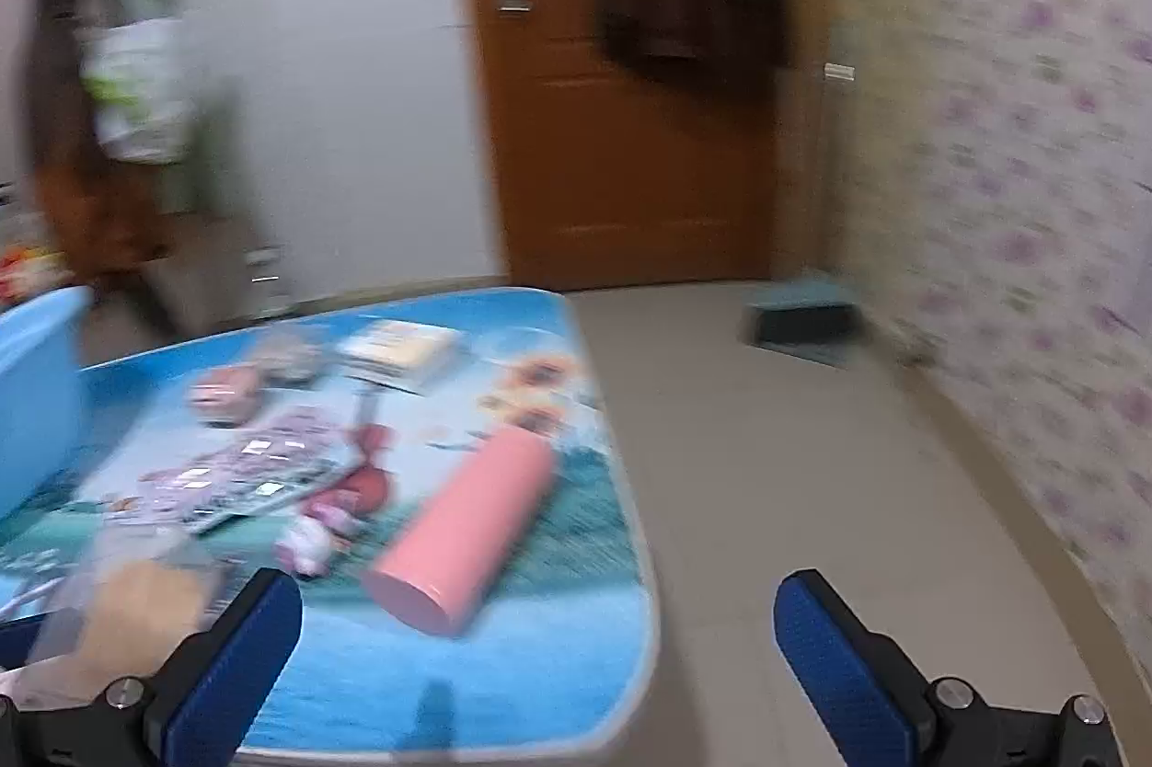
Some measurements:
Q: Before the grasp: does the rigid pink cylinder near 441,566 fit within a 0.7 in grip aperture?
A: no
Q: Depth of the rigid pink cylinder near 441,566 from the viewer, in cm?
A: 18.1
